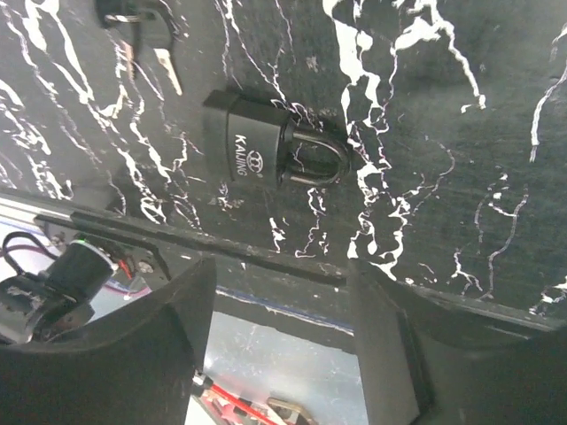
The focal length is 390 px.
Question: If the black padlock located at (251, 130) started tipping sideways toward the key located at (157, 31), which side of the black padlock, right or left as the camera sees it, would need a brace?
Answer: left

Question: Suppose the black padlock and the key located at (157, 31) switched positions. On which side of the black padlock would the key located at (157, 31) then be, right or left?
Answer: right

